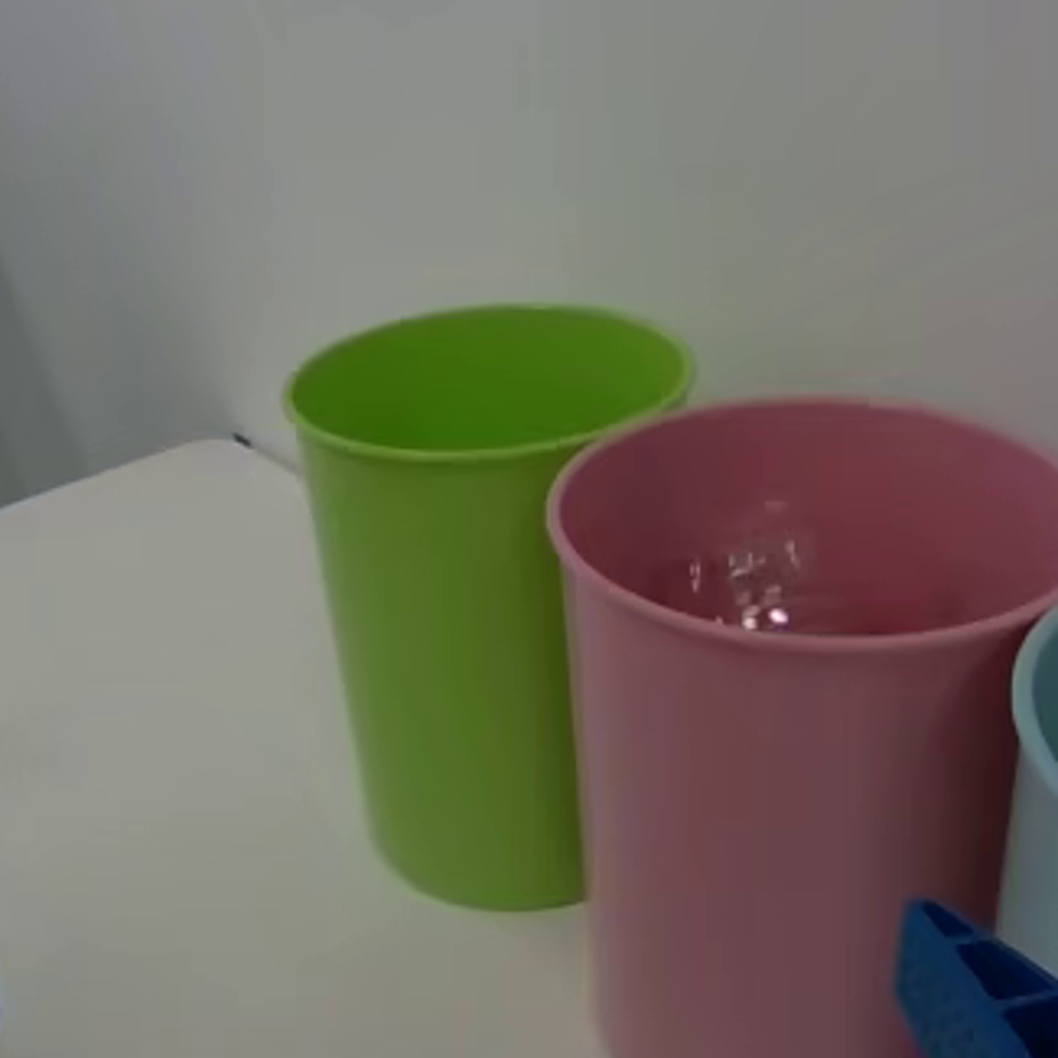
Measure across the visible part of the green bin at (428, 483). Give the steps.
Actual size ~ 25.7 cm
Edges: (387, 861), (505, 307)
Size in the image = sqrt((505 - 387)**2 + (861 - 307)**2) = 566 px
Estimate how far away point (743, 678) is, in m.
0.340
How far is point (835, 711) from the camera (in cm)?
33.6
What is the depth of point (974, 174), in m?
0.465
